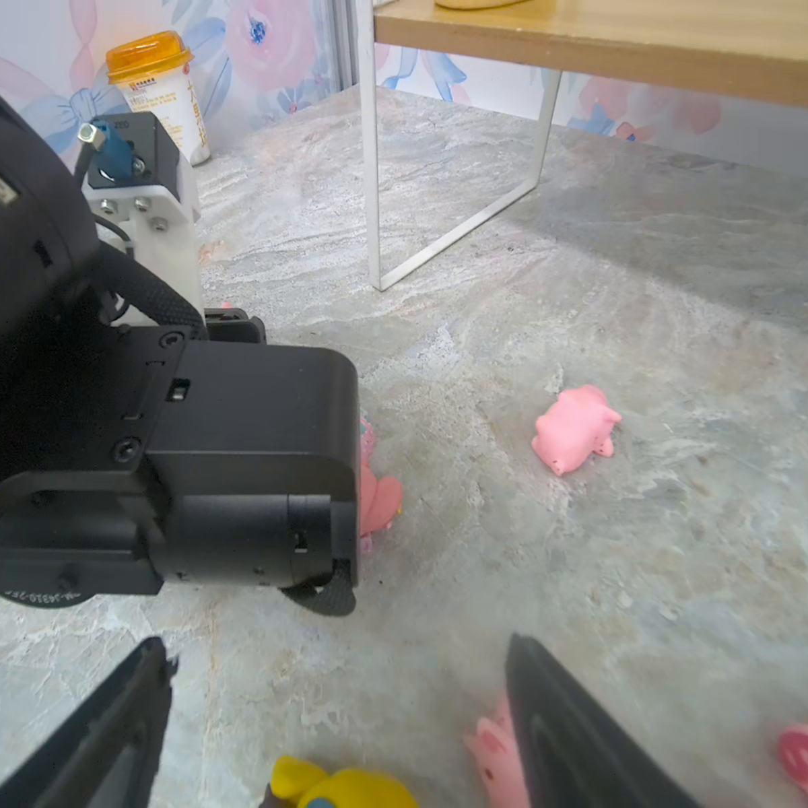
[request] How far apart are the jaw tips and the small pink pig at (572, 430)?
[reply] That's about 17.4 cm.
